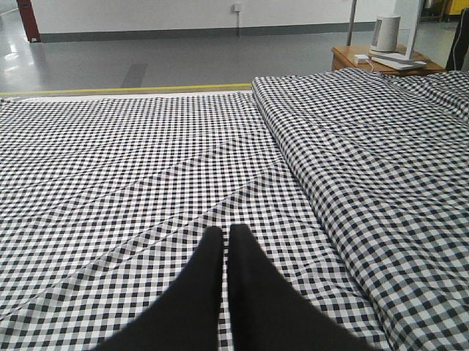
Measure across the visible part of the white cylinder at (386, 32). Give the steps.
Real size ≈ 11.3 cm
Opposite edges: (374, 31), (397, 34)
Apparent size = √((397 − 374)² + (34 − 31)²) = 23 px
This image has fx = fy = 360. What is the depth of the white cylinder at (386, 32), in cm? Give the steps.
Distance = focal length × real size ÷ apparent size = 360 × 11.3 ÷ 23 = 176.9 cm
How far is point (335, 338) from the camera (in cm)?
6.1
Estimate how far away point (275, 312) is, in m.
0.070
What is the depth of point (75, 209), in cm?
83.8
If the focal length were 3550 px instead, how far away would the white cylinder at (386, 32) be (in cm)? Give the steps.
Distance = focal length × real size ÷ apparent size = 3550 × 11.3 ÷ 23 = 1744.1 cm
